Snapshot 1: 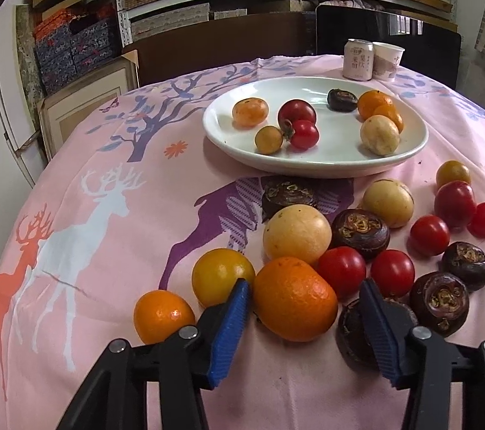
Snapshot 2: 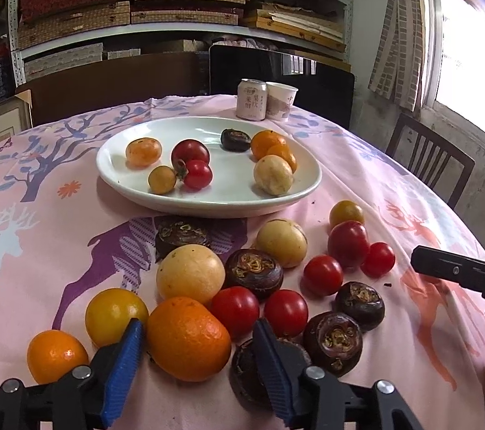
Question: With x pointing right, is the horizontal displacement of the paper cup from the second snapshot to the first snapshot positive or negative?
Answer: positive

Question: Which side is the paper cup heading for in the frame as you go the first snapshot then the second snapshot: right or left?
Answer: left

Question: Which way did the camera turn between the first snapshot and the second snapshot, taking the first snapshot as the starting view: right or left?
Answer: right

